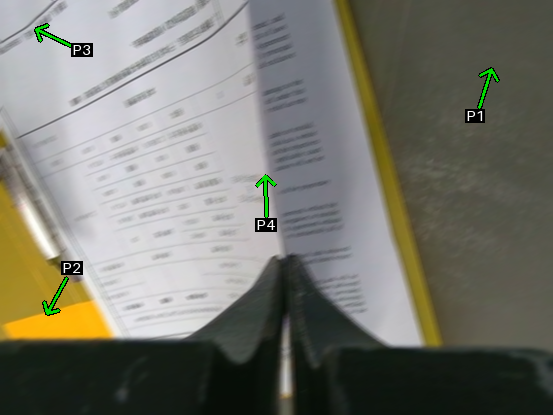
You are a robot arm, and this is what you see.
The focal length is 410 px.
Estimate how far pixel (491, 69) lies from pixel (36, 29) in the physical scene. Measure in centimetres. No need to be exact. 23 cm
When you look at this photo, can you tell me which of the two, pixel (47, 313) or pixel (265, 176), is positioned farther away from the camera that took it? pixel (47, 313)
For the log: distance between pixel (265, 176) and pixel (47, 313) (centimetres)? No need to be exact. 21 cm
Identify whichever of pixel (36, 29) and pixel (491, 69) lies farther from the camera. pixel (36, 29)
